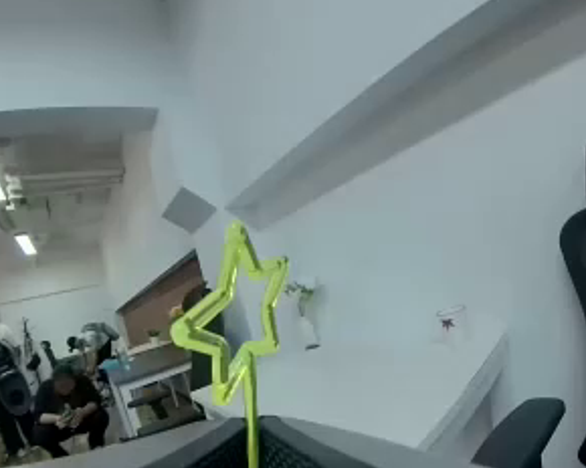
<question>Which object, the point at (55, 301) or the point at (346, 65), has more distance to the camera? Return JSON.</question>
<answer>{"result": "point at (55, 301)"}</answer>
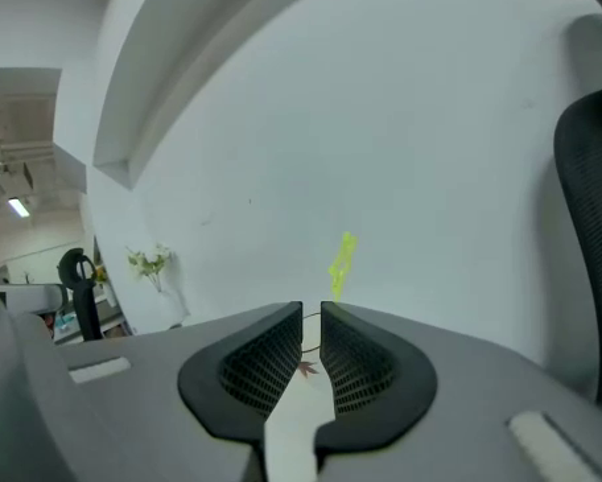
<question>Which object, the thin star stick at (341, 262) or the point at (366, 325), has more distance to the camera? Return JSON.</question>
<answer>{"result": "thin star stick at (341, 262)"}</answer>
